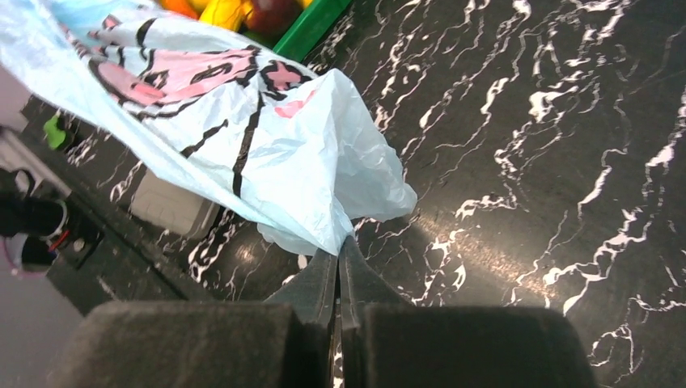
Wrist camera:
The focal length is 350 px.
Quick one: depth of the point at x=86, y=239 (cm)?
55.6
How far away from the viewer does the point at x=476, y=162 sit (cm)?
40.5
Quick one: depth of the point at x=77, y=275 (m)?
0.545
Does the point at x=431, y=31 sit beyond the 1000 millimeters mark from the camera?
No
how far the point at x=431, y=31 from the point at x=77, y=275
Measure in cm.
64.3
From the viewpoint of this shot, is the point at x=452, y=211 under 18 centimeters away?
No
